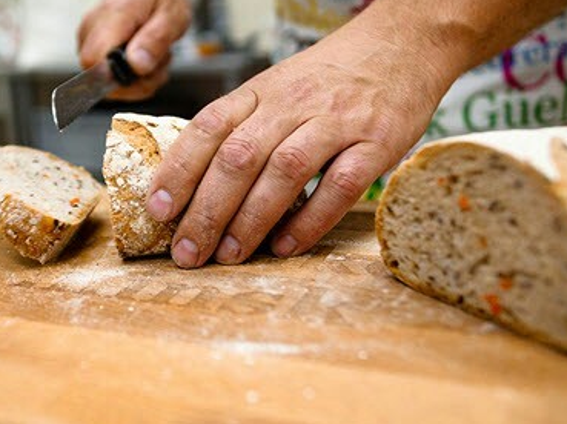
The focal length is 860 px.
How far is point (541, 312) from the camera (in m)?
0.431
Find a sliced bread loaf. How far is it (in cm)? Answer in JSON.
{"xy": [33, 197], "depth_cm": 57.9}
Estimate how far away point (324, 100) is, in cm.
53.1
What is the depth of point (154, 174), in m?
0.549
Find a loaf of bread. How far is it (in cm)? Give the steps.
Position in the image: (137, 177)
Edge pixels: (132, 112), (151, 254)
Size in pixels = √((151 − 132)² + (254 − 112)²) = 143 px
True size ≈ 9.3 cm
Depth = focal length × true size / size in pixels = 860 × 9.3 / 143 = 55.9 cm
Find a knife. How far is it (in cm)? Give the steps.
Position in the image: (91, 88)
Edge pixels: (54, 115), (125, 60)
Size in pixels = √((125 − 54)² + (115 − 60)²) = 90 px
True size ≈ 7.1 cm
Depth = focal length × true size / size in pixels = 860 × 7.1 / 90 = 67.8 cm
